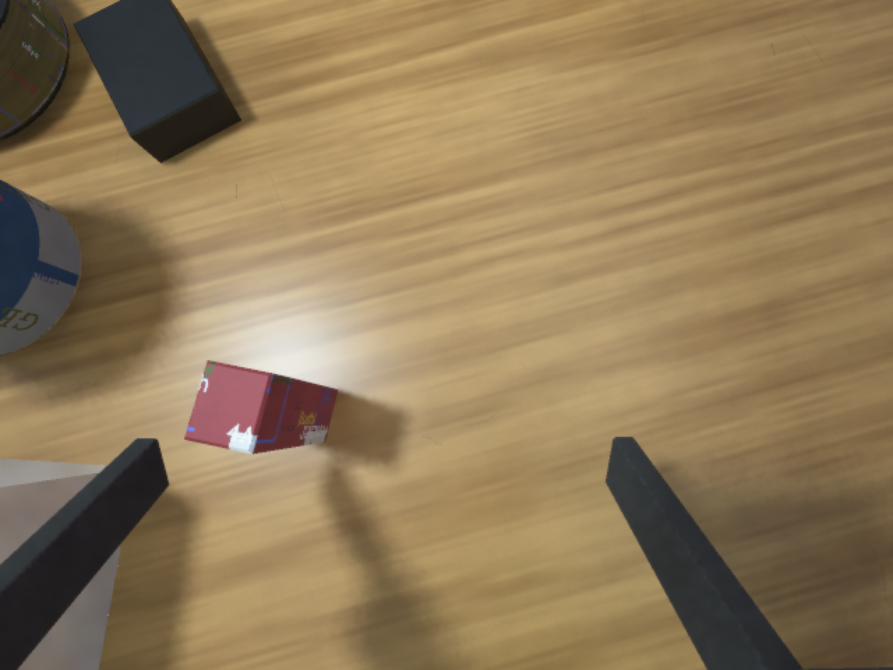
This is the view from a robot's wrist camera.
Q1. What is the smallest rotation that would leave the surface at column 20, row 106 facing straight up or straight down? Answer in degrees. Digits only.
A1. 90

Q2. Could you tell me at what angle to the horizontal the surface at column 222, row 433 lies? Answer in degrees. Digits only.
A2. 0

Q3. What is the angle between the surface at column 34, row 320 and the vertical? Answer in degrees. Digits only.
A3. 0

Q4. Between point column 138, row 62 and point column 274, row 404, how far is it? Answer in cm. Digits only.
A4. 15.9

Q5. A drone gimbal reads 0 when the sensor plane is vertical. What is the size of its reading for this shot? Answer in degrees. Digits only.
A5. 79

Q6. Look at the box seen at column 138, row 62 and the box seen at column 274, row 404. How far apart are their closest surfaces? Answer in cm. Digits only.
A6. 11.0

